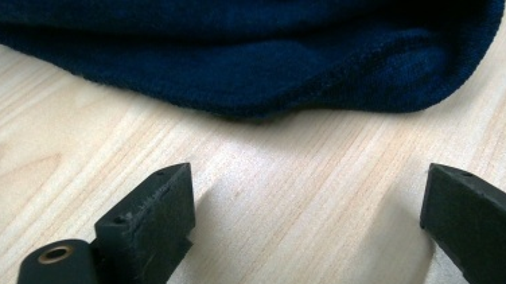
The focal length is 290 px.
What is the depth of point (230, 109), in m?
0.113
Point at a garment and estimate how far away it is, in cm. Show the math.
Pixel: (267, 54)
Edges: (45, 59), (481, 59)
Size in the image = 481 - 45 = 436 px
True size ≈ 18.3 cm
Depth = focal length · true size / size in the image = 290 · 18.3 / 436 = 12.2 cm
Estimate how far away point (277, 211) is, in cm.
10.6
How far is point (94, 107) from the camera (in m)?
0.122
